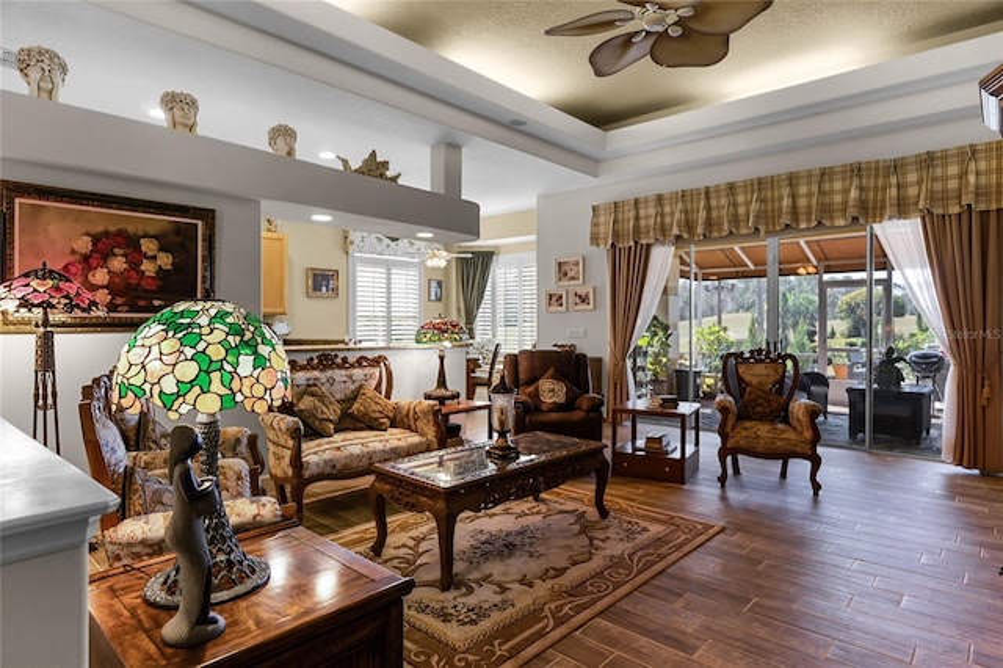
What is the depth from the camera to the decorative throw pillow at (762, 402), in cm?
468.8
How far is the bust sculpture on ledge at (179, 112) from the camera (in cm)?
395.7
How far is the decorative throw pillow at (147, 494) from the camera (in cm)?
257.8
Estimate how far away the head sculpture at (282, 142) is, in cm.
462.1
